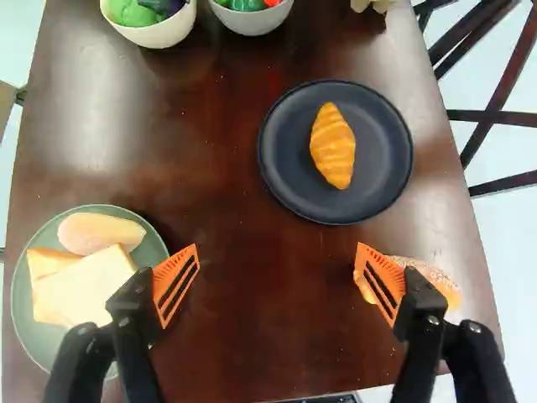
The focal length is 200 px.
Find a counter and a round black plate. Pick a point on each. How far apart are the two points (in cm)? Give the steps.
Counter: at (243, 336), depth ≈ 29.8 cm
Round black plate: at (383, 179), depth ≈ 33.5 cm
Offset in the image plane ≈ 33.2 cm
Depth offset = 33.5 - 29.8 = 3.7 cm
Total distance = √(offset in the image plane² + depth offset²) = √(33.2² + 3.7²) = 33.4 cm
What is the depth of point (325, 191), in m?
0.33
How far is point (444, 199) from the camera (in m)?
0.33
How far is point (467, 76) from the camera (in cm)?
117.6
